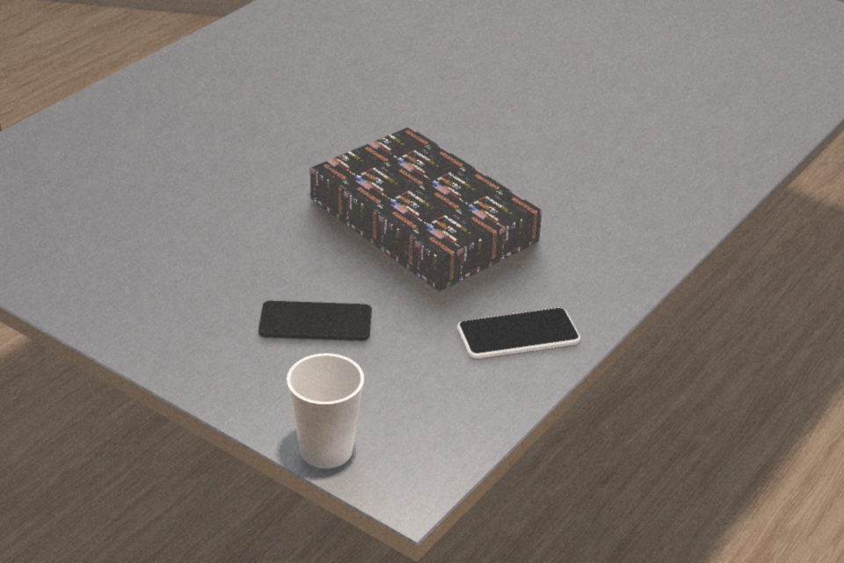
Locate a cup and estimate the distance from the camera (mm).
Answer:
(325, 420), 1594 mm

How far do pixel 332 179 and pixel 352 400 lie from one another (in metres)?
0.53

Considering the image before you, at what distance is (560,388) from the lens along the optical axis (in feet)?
5.83

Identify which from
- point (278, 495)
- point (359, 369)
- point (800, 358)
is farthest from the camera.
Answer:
point (800, 358)

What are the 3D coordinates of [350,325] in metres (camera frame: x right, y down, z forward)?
(-0.093, 0.057, 1.851)

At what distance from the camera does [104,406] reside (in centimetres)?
295.4

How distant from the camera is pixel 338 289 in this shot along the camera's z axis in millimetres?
1925

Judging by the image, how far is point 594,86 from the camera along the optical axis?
2394 mm

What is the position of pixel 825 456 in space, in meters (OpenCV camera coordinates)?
(0.819, 0.355, 2.899)

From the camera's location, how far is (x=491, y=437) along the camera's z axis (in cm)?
170.3

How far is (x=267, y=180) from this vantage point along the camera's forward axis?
213.4 cm

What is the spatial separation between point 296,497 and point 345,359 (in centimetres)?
118.3

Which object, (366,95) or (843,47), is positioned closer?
(366,95)

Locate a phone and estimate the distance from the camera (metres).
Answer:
(316,320), 1.857 metres

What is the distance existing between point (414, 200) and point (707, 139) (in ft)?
1.78

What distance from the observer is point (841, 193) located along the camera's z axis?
12.090ft

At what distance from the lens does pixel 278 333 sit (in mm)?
1836

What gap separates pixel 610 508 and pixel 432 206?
100.6 centimetres

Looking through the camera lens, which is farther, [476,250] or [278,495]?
[278,495]
